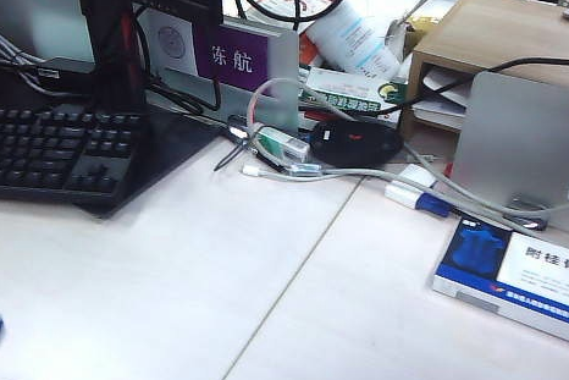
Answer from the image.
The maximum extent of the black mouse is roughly 11 cm.
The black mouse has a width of 6 cm.
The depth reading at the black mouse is 67 cm.
